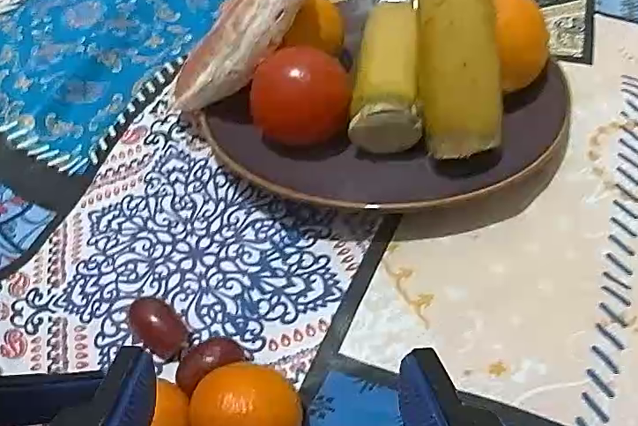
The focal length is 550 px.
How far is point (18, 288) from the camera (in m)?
0.258
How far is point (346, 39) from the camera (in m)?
0.320
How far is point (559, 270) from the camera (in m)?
0.205
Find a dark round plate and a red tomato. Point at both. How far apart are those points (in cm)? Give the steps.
Dark round plate: at (335, 172), depth ~ 25.3 cm
Red tomato: at (300, 88), depth ~ 24.2 cm
Offset across the image ~ 4.1 cm
Depth offset = 25.3 - 24.2 = 1.1 cm
Straight-line distance = sqrt(offset across the image**2 + depth offset**2) = sqrt(4.1**2 + 1.1**2) = 4.2 cm
